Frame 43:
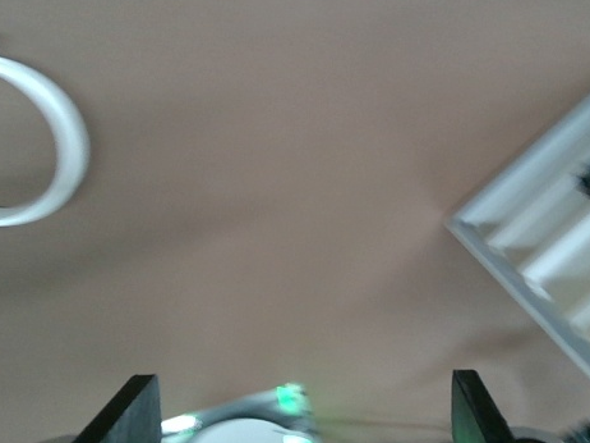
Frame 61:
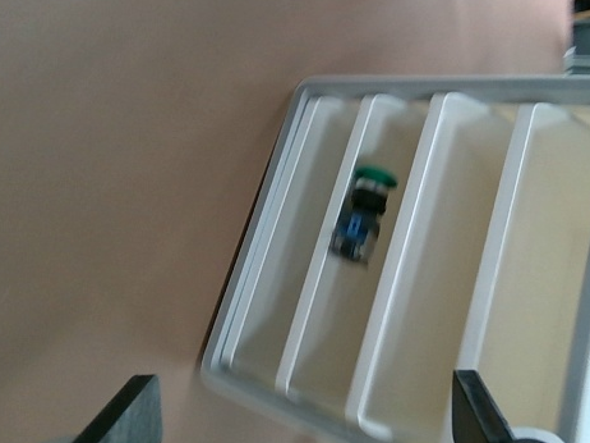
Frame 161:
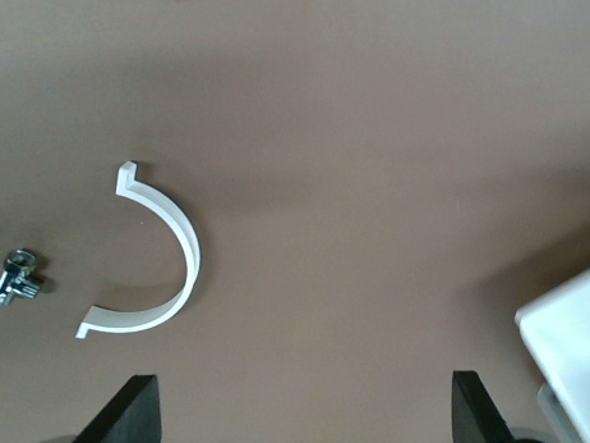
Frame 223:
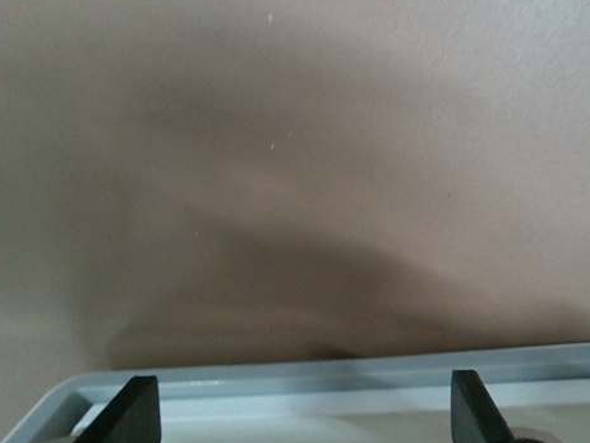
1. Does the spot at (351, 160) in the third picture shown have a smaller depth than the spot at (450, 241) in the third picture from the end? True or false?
False
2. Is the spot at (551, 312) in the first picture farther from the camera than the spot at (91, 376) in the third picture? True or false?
False
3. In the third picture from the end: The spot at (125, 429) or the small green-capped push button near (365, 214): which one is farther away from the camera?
The small green-capped push button near (365, 214)
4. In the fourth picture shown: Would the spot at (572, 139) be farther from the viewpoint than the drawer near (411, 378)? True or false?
False
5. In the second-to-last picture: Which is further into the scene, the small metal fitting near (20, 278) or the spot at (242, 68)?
The small metal fitting near (20, 278)
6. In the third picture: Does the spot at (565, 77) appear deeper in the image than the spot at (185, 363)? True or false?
False
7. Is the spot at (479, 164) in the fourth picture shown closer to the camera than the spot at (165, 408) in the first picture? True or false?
True
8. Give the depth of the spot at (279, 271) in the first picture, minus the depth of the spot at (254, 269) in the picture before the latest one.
8.1 cm
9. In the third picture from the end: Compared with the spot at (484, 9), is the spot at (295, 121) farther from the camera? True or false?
False
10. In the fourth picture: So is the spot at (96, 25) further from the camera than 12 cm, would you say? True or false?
True
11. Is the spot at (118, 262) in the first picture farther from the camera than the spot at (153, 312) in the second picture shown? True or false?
True
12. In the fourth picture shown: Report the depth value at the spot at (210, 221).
About 20.3 cm
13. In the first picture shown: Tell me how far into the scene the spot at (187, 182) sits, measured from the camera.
About 52.7 cm
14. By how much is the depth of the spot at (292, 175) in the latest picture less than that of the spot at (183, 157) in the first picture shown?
32.5 cm
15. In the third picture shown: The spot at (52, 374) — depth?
About 57.0 cm
